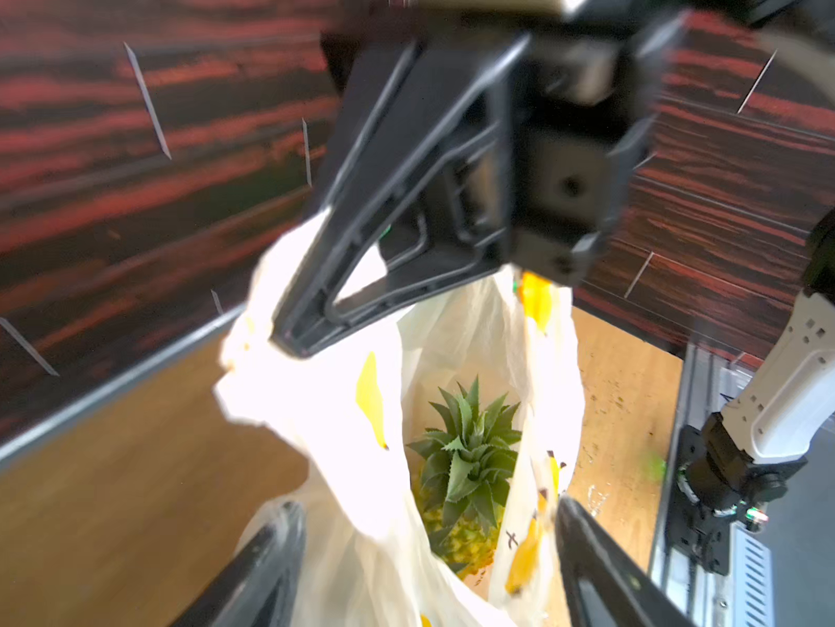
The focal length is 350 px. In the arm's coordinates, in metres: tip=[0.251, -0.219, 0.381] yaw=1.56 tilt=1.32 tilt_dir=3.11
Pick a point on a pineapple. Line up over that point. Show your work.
Pineapple: at (461, 486)
Going straight down, the gripper lands: below the image
Offset right in the image ≈ 0.045 m
Offset up in the image ≈ 0.086 m
Image right, in the arm's axes = (cos(yaw), sin(yaw)) = (cos(1.56), sin(1.56)) = (0.011, 1.000)
Image up, in the arm's axes = (-sin(yaw), cos(yaw)) = (-1.000, 0.011)
Move = offset right × image right + offset up × image up = 0.045 × (0.011, 1.000) + 0.086 × (-1.000, 0.011) = (-0.086, 0.046) m
Target = tip + move = (0.251, -0.219) + (-0.086, 0.046) = (0.165, -0.173) m
Distance to move = √((-0.086)² + 0.046²) = 0.098 m
Lined up before moving (within 0.02 m)? 0.098 ≥ 0.02, so no
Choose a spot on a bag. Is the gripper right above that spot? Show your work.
Bag: at (343, 403)
Going straight down, the gripper lands: below the image
Offset right in the image ≈ -0.025 m
Offset up in the image ≈ 0.026 m
Image right, in the arm's axes = (cos(yaw), sin(yaw)) = (cos(1.56), sin(1.56)) = (0.011, 1.000)
Image up, in the arm's axes = (-sin(yaw), cos(yaw)) = (-1.000, 0.011)
Move = offset right × image right + offset up × image up = -0.025 × (0.011, 1.000) + 0.026 × (-1.000, 0.011) = (-0.026, -0.025) m
Target = tip + move = (0.251, -0.219) + (-0.026, -0.025) = (0.225, -0.244) m
Distance to move = √((-0.026)² + (-0.025)²) = 0.036 m
Lined up (within 0.02 m)? 0.036 ≥ 0.02, so no
